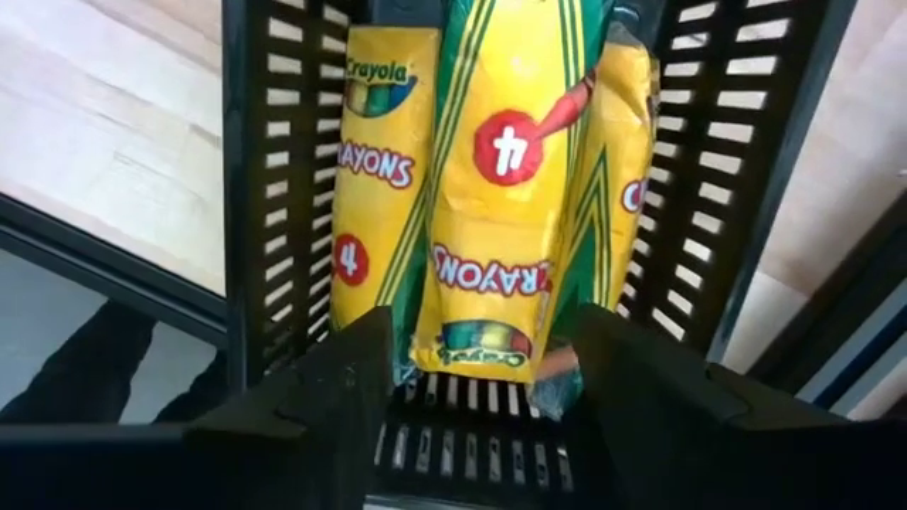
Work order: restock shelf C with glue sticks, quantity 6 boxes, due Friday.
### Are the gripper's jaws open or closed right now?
Open.

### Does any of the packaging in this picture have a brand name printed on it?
Yes, it does.

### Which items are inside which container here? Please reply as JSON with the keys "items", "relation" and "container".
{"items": "yellow and green crayon packs", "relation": "in", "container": "black slotted basket"}

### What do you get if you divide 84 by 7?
12.

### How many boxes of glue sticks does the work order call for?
The work order calls for 6 boxes of glue sticks.

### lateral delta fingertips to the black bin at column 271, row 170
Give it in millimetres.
Left by 55 millimetres.

